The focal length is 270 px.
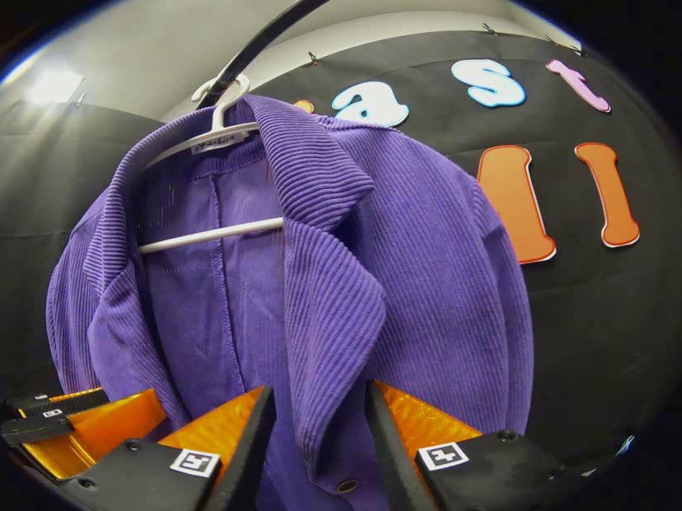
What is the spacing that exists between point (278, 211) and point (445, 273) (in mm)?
122

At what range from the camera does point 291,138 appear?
0.149 metres

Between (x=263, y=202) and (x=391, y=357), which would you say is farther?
(x=263, y=202)

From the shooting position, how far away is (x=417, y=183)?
0.555ft

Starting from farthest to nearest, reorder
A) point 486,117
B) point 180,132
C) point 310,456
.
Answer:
1. point 486,117
2. point 180,132
3. point 310,456

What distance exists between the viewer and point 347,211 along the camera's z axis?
0.469ft

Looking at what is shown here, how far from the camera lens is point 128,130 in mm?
682

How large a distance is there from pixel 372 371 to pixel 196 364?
144 mm

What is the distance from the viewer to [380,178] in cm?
17.4

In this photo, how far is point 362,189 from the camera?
14.5 cm

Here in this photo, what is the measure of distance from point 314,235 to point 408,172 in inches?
3.51

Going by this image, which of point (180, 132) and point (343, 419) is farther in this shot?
point (180, 132)

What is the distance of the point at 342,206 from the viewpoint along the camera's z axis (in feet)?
0.465

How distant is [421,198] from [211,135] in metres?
0.181

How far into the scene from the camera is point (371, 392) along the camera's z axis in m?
0.125

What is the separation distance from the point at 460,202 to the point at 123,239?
0.244 m

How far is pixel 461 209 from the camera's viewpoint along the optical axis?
0.527ft

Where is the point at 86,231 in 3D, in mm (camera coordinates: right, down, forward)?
(-234, -33, 159)

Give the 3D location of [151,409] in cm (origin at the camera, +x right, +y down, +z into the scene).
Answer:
(-12.7, 11.8, 11.5)

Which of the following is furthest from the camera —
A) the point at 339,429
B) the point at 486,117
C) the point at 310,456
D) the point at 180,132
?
the point at 486,117

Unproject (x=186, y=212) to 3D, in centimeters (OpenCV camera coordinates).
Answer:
(-12.8, -4.4, 19.2)

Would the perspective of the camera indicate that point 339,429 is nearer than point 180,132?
Yes

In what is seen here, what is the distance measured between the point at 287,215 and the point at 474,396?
0.187m
